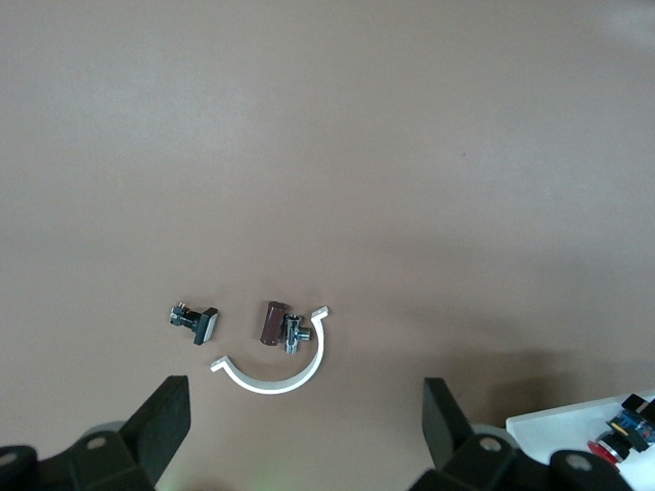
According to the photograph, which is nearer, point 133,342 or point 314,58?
point 314,58

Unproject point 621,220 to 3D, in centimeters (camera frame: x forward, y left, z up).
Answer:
(61.2, -45.3, 4.6)

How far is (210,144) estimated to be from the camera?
556 mm

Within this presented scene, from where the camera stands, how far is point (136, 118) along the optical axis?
543 millimetres

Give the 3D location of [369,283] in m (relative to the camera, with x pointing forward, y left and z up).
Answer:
(0.608, -0.060, -0.052)

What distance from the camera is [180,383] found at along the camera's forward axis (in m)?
0.15

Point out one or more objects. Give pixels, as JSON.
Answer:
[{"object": "button", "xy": [623, 435]}]

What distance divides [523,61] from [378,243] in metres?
0.33

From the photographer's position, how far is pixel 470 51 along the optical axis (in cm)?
55.1

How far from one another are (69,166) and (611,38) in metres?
0.79

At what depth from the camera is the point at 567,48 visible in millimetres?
558

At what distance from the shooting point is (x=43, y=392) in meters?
0.61

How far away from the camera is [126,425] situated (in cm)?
11.8

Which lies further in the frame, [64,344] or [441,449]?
[64,344]

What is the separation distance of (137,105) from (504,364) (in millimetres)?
680

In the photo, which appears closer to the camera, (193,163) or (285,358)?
(193,163)

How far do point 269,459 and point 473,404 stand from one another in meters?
0.35

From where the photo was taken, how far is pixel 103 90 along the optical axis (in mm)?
534
